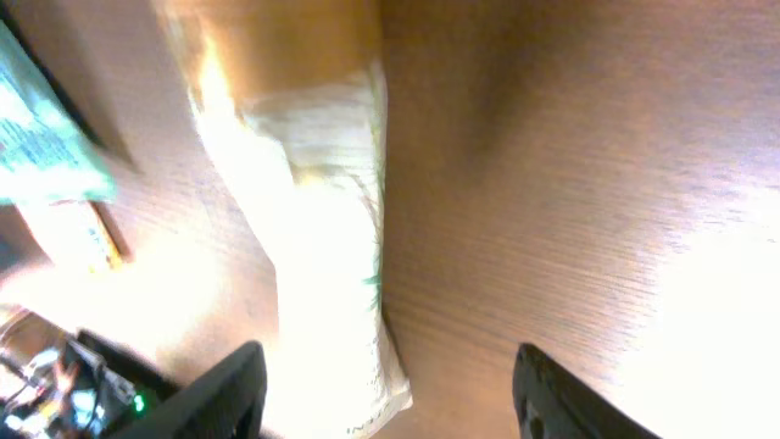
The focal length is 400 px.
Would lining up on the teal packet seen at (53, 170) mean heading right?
nope
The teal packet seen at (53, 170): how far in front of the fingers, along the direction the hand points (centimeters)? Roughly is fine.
12
